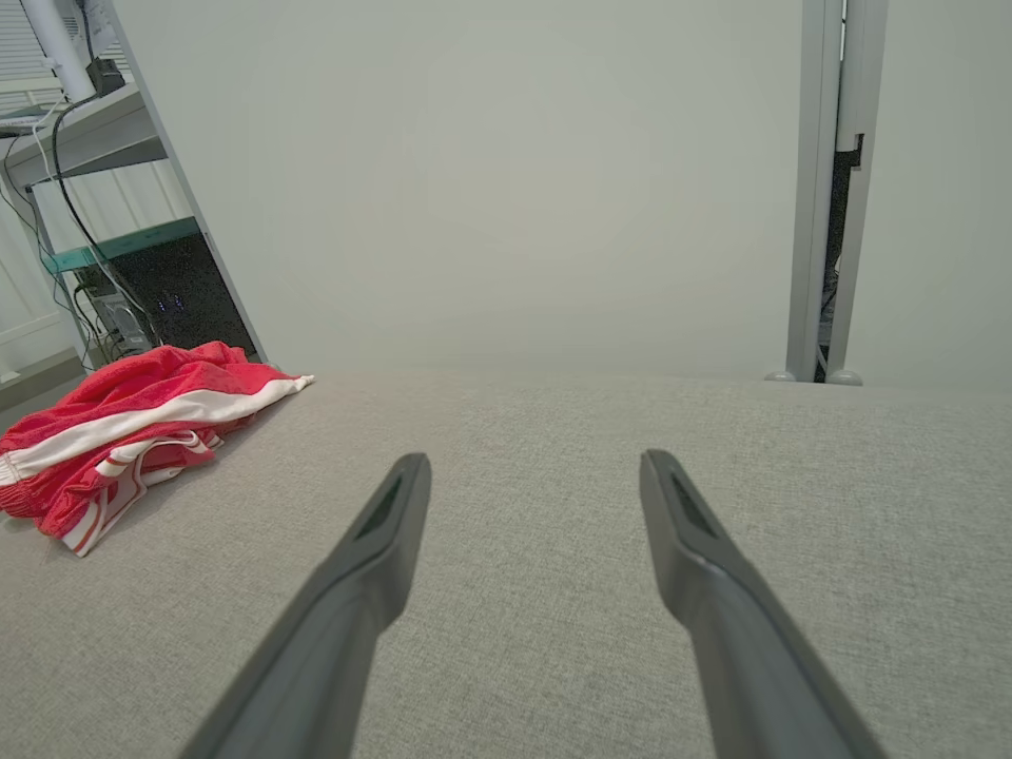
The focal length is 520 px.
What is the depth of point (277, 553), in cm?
30.0
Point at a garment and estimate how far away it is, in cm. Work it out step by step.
Pixel: (122, 427)
Opposite edges: (98, 371), (176, 476)
Size in pixels = √((176 − 98)² + (476 − 371)²) = 131 px
Actual size ≈ 9.8 cm
Depth = focal length × actual size ÷ size in pixels = 520 × 9.8 ÷ 131 = 38.9 cm
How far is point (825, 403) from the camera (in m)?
0.345
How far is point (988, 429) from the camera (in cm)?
29.3
